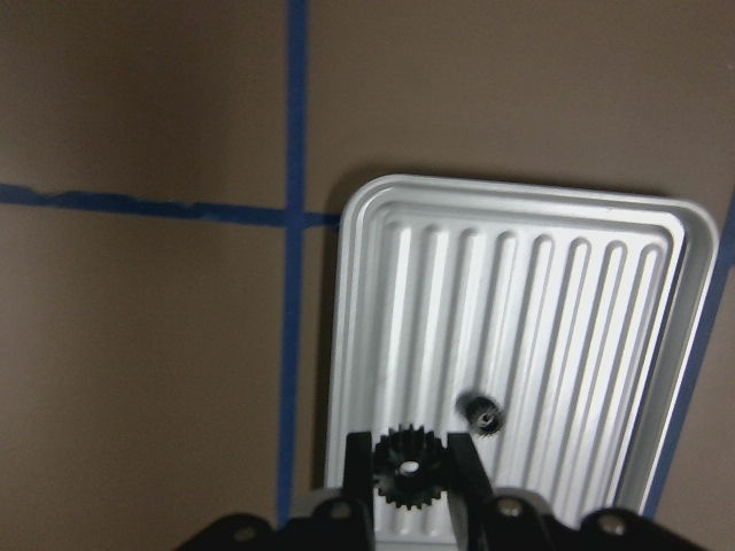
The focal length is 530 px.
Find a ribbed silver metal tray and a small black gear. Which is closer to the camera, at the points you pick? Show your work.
Ribbed silver metal tray: at (549, 301), depth ≈ 30.0 cm
Small black gear: at (409, 456), depth ≈ 15.1 cm
Compare the depths: 15.1 < 30.0
Answer: small black gear
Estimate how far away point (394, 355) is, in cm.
30.6
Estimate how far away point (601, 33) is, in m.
0.261
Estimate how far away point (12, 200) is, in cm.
27.1
